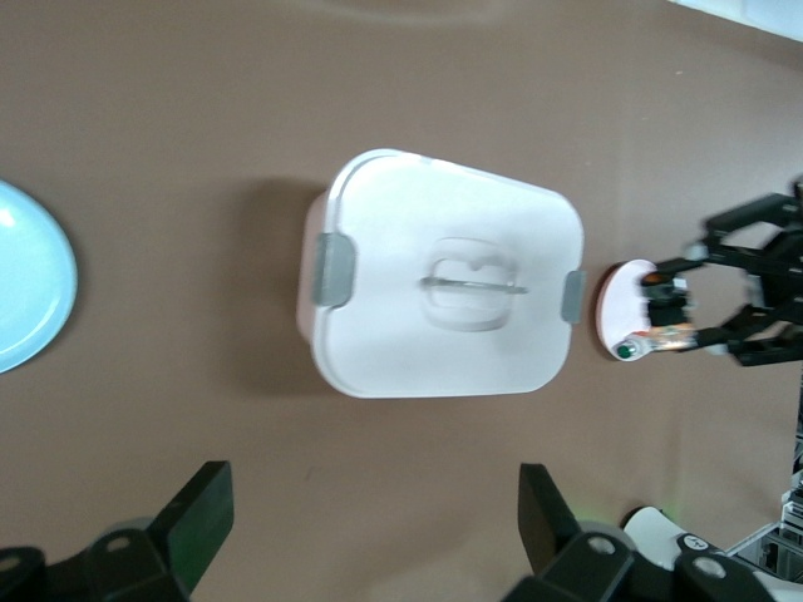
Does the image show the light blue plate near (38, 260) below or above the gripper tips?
above
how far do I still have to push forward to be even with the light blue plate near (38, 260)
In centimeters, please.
about 28.8cm
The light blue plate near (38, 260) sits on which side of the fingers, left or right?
left
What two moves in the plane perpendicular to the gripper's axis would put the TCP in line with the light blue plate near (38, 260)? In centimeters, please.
left: 32.9cm, up: 8.0cm
